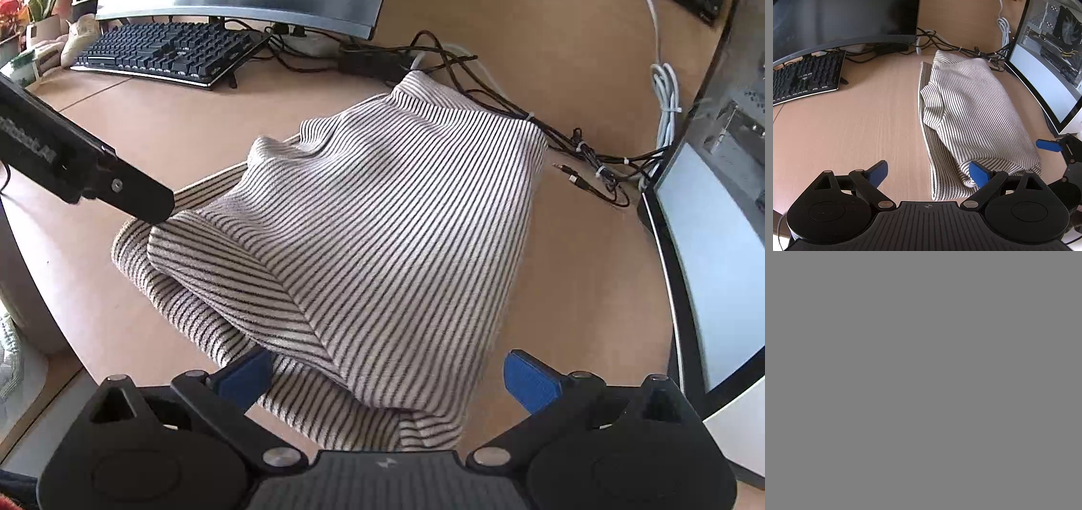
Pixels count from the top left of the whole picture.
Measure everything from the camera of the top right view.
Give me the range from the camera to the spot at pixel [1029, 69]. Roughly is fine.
around 35 cm
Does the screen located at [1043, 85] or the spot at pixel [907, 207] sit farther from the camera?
the screen located at [1043, 85]
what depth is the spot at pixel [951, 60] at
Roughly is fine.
around 32 cm
